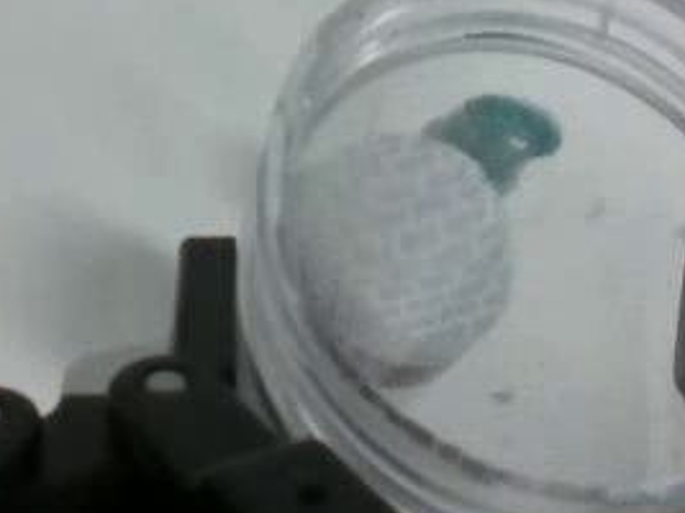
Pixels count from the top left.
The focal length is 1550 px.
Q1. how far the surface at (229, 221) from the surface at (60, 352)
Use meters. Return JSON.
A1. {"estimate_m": 0.089}

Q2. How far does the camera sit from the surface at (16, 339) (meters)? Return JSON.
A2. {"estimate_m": 0.491}

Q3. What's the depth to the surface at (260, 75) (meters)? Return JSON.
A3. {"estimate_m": 0.598}

